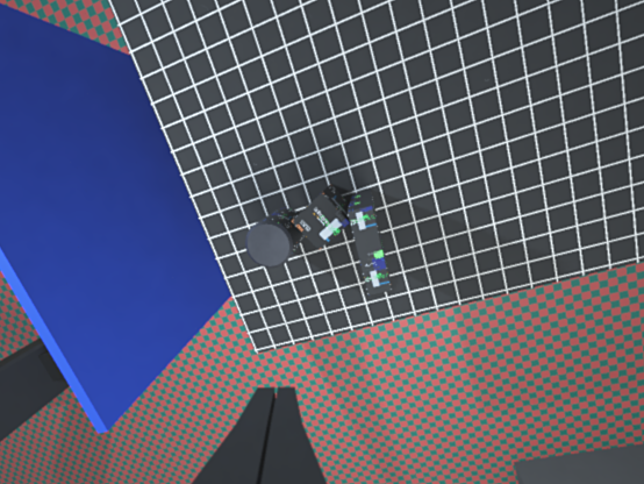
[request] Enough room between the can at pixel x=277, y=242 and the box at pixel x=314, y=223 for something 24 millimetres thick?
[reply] No
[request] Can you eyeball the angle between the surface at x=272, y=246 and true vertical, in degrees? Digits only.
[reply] 90
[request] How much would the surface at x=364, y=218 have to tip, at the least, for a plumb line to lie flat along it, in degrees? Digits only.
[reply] 90
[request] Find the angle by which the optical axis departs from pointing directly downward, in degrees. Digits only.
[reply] 15
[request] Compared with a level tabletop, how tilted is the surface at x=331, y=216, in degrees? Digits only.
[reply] 0
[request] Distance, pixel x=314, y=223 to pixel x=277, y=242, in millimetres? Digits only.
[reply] 57
